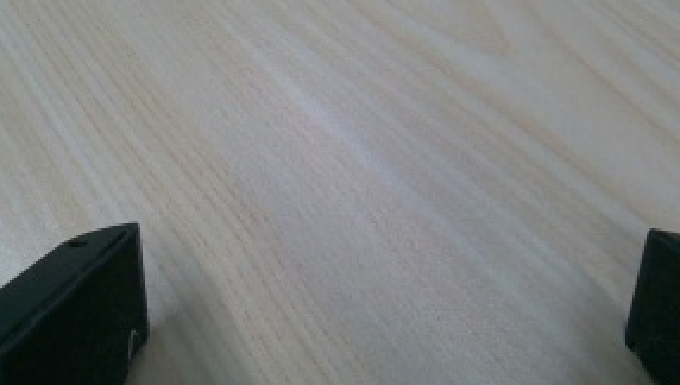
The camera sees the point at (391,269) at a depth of 0.104 metres.
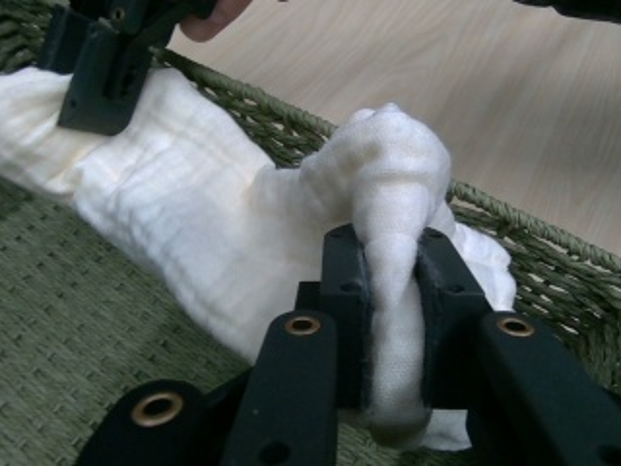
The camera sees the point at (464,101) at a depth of 0.367 metres.
